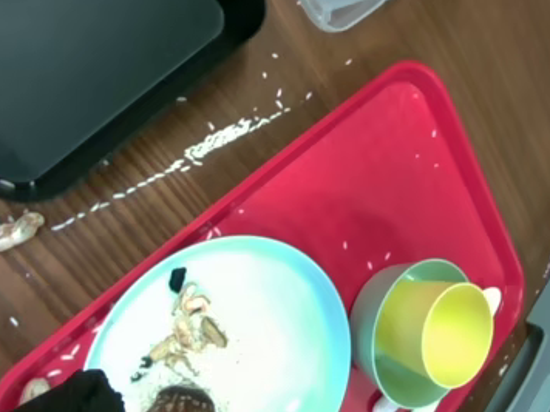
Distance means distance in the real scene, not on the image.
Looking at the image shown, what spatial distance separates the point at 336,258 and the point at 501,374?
0.27 meters

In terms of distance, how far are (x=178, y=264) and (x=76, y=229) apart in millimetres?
60

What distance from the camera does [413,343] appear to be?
0.32 m

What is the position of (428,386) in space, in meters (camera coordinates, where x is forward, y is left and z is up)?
(0.380, -0.122, -0.144)

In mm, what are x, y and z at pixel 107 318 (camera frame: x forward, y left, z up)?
(295, 91, -63)

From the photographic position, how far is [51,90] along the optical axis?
29.5 cm

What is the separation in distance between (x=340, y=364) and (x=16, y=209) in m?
0.23

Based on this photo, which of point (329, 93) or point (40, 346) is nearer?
point (40, 346)

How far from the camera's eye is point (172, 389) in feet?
1.03

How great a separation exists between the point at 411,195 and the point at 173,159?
0.674 ft

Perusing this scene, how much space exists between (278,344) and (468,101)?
29.1cm

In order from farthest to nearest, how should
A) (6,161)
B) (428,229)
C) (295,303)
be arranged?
1. (428,229)
2. (295,303)
3. (6,161)

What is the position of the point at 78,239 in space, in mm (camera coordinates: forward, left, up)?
(303, 108, -19)

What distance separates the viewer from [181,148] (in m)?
0.33

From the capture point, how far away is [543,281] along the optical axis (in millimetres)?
535

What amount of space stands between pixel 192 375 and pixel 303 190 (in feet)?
0.48

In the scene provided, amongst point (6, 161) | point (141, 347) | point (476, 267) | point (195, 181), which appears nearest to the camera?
point (6, 161)

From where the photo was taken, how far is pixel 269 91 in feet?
1.18

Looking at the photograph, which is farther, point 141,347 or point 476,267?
point 476,267

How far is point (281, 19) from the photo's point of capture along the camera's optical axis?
36.1 cm

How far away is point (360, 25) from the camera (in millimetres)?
396

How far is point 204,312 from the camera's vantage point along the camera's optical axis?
32.8 centimetres

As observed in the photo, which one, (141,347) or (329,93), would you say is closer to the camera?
(141,347)
